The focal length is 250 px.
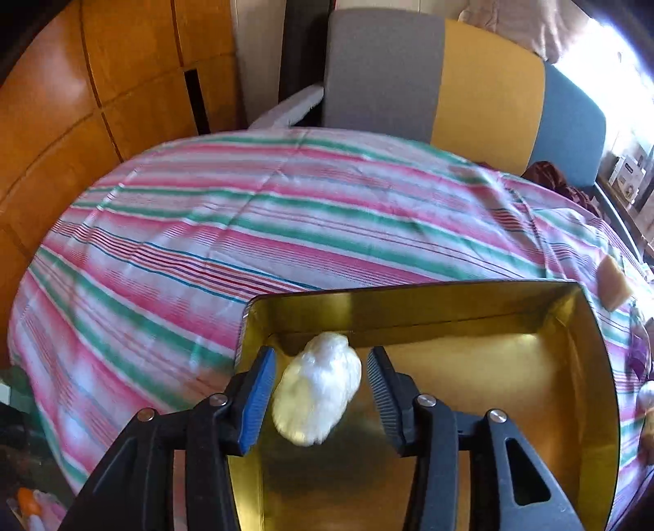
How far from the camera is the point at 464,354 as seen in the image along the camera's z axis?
0.162m

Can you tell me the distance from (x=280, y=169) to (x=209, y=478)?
32.5 centimetres

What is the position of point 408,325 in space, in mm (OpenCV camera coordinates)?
(63, 30, 174)

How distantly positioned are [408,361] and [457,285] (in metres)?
0.063

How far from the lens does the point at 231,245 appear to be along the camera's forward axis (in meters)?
0.229

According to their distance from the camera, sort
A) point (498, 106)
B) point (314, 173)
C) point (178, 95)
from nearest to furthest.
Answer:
point (314, 173) < point (498, 106) < point (178, 95)

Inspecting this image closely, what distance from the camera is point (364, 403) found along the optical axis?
0.149m

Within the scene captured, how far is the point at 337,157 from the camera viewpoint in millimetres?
308

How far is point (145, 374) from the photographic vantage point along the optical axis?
0.517 ft

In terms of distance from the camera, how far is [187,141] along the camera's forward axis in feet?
1.270

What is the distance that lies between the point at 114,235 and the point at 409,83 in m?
0.848

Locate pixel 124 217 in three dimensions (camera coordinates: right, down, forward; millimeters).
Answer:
(-288, -98, 274)

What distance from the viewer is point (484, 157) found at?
63.4cm

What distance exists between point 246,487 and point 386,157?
37.6 cm

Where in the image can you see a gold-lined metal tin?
(589, 367)

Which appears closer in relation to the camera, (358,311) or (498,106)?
(358,311)

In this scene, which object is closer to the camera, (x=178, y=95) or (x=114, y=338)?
(x=114, y=338)

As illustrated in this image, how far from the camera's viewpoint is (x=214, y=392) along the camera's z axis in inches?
6.06
